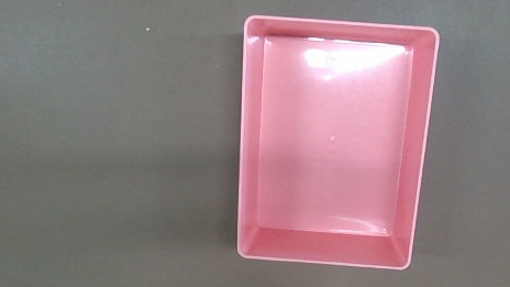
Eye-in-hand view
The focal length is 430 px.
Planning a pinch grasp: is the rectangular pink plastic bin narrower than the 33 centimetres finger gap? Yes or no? yes
